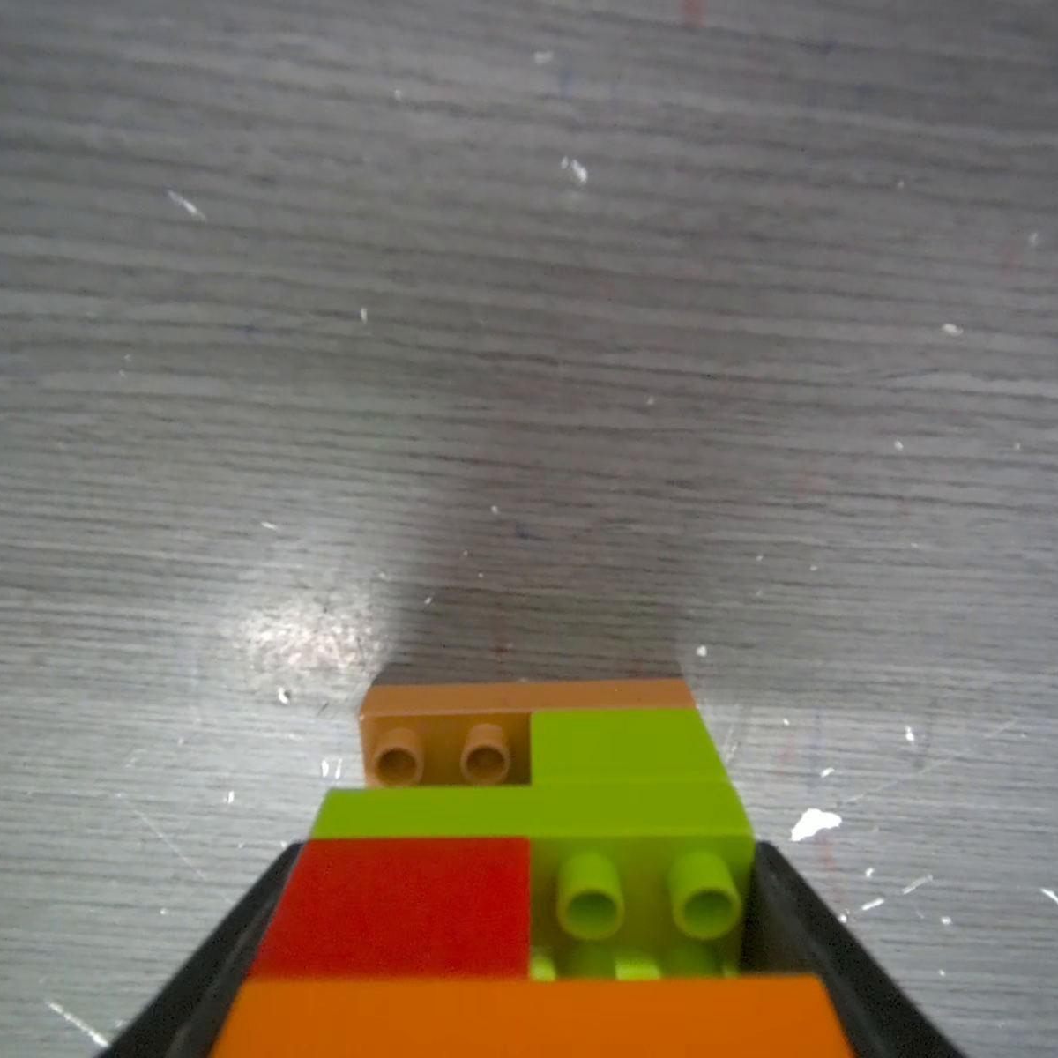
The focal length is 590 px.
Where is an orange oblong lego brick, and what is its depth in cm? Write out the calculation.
Position in the image: (410, 1016)
Endpoints: (229, 1016), (835, 1016)
Span in the image = 835 - 229 = 606 px
Real span ≈ 6.2 cm
Distance from the camera = focal length × real span / span in the image = 590 × 6.2 / 606 = 6.0 cm
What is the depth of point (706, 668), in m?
0.117
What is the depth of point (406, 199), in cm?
9.2
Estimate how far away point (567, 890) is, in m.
0.079
